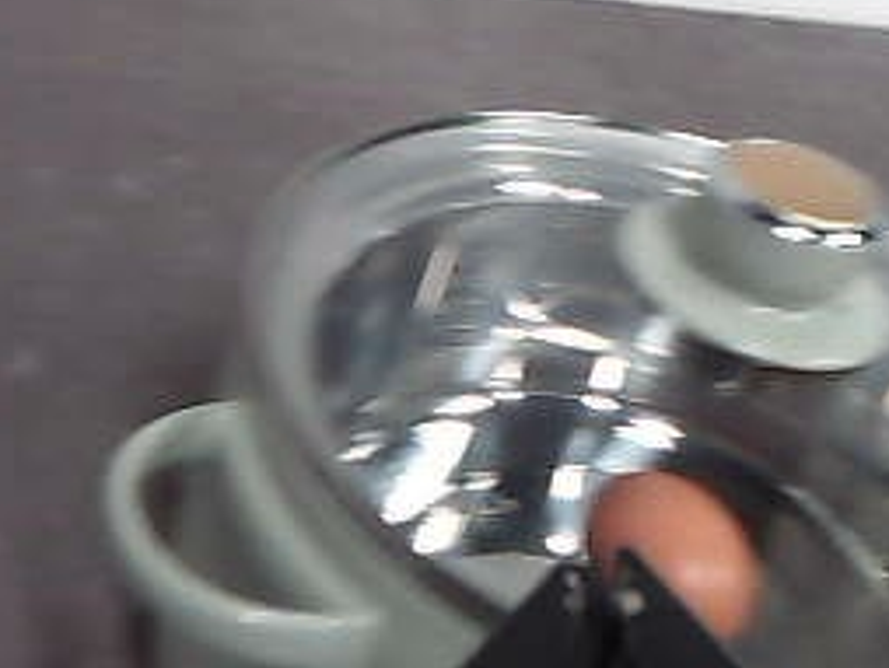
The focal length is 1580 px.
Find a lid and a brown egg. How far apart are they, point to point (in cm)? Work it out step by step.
Lid: at (516, 313), depth ≈ 46.9 cm
Brown egg: at (663, 515), depth ≈ 43.3 cm
Gap across the image ≈ 6.9 cm
Depth gap = 46.9 − 43.3 = 3.6 cm
Straight-line distance = √(gap across the image² + depth gap²) = √(6.9² + 3.6²) = 7.8 cm
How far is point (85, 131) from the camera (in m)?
0.670
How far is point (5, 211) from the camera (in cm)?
60.7
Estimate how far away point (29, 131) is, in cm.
65.6
